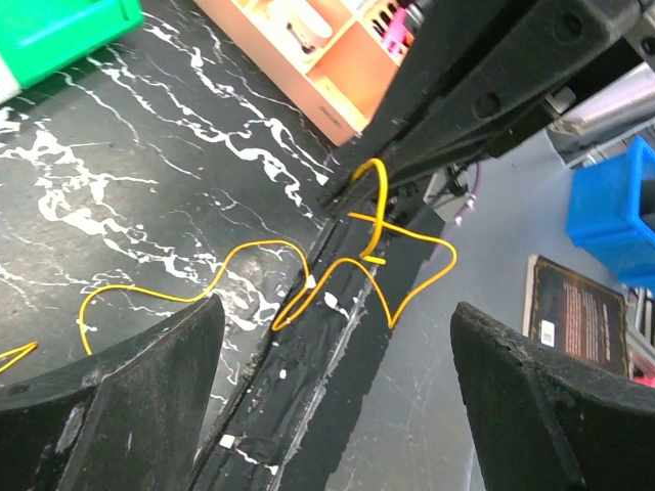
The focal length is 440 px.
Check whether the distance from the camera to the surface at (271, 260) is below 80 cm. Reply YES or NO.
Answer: YES
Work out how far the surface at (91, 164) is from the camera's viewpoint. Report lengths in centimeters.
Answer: It's roughly 37.6 cm from the lens.
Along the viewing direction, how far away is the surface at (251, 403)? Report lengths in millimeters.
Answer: The depth is 402 mm.
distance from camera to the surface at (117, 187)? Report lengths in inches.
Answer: It's 15.0 in away.
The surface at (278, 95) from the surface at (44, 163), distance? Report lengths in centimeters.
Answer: I'd say 23.4 cm.
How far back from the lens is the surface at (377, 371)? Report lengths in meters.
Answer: 0.473 m or so.
